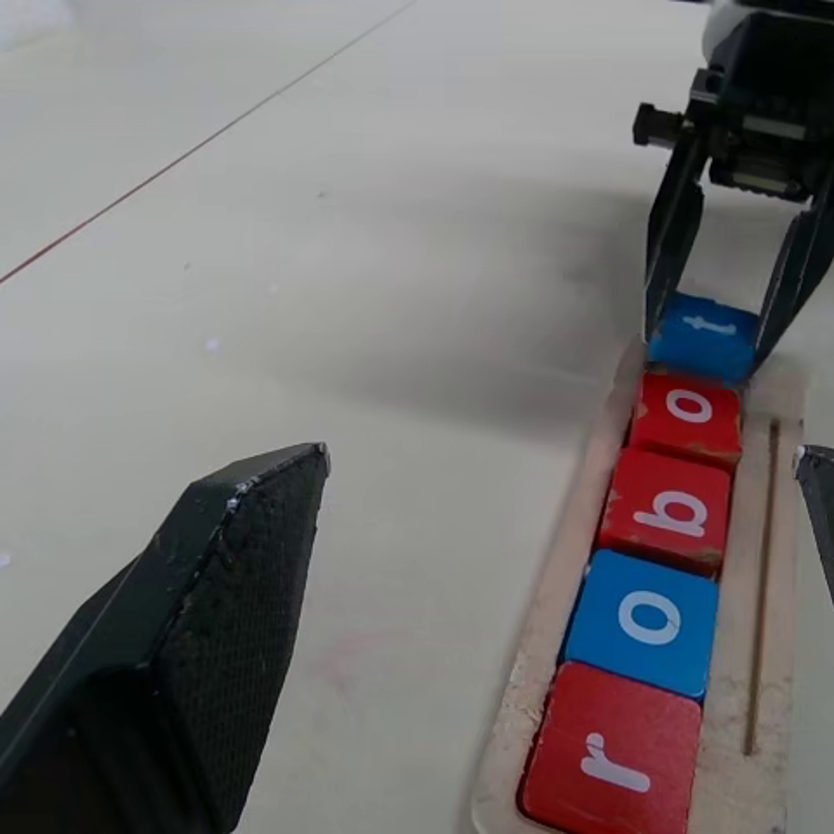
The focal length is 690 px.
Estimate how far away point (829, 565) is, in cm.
9.6
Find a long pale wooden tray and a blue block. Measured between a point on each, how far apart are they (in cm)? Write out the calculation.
Long pale wooden tray: pixel (746, 730), depth ≈ 14.3 cm
Blue block: pixel (645, 621), depth ≈ 15.6 cm
Gap across the image ≈ 2.7 cm
Depth gap = 15.6 - 14.3 = 1.3 cm
Total distance = √(gap across the image² + depth gap²) = √(2.7² + 1.3²) = 3.0 cm
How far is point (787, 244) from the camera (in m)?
0.218
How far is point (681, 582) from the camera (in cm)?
16.3
